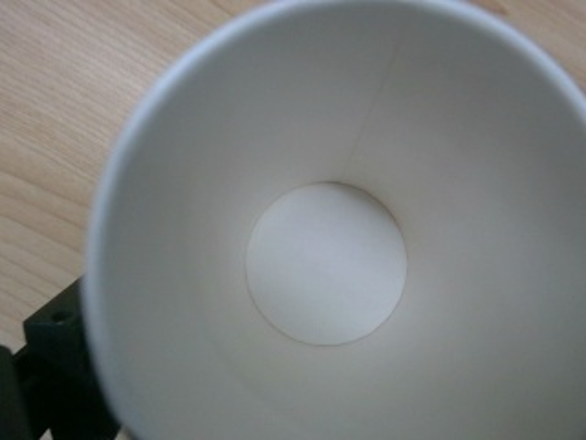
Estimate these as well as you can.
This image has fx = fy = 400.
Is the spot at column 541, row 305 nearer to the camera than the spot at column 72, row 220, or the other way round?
The spot at column 541, row 305.

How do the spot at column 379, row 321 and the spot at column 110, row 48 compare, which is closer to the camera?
The spot at column 379, row 321.

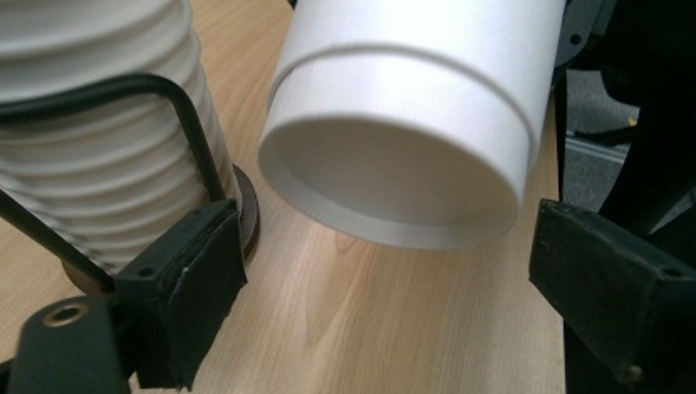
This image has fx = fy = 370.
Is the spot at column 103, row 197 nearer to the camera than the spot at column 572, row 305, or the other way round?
The spot at column 572, row 305.

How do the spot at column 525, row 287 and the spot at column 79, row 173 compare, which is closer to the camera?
The spot at column 79, row 173.

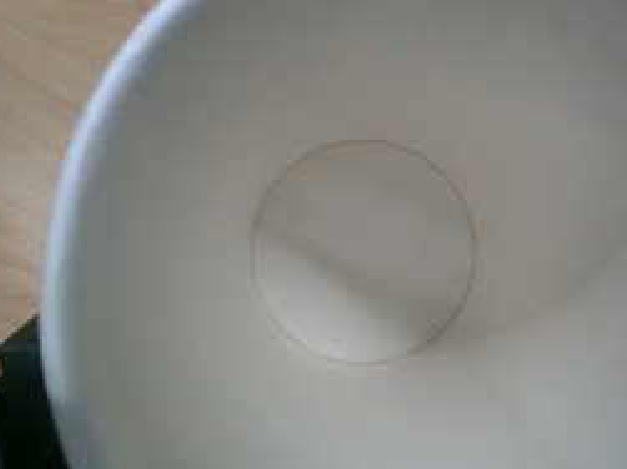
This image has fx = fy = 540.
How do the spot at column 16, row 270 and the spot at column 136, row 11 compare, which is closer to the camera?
The spot at column 16, row 270.

